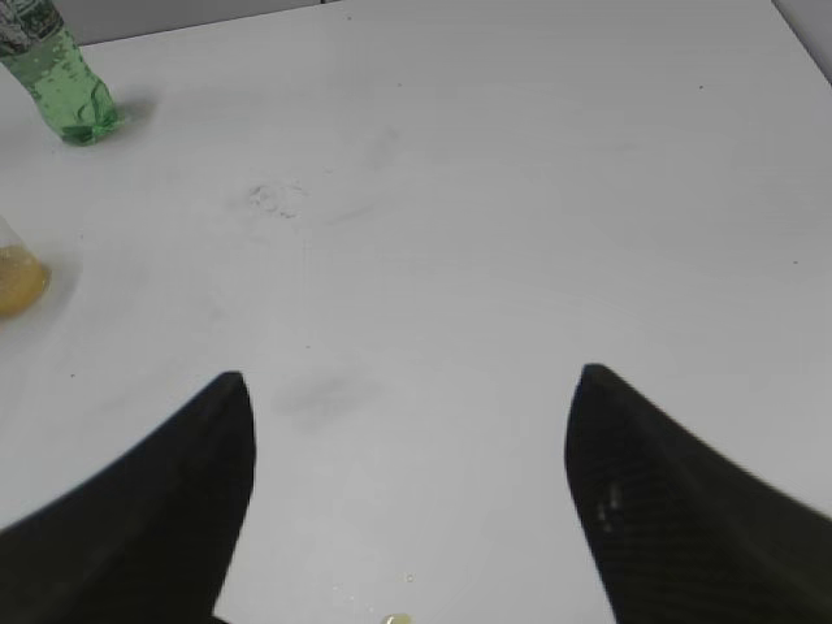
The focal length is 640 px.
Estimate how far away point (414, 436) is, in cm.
35.4
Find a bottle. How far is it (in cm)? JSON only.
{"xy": [39, 51], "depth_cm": 50.7}
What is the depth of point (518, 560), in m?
0.308
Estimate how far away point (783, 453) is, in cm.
31.8
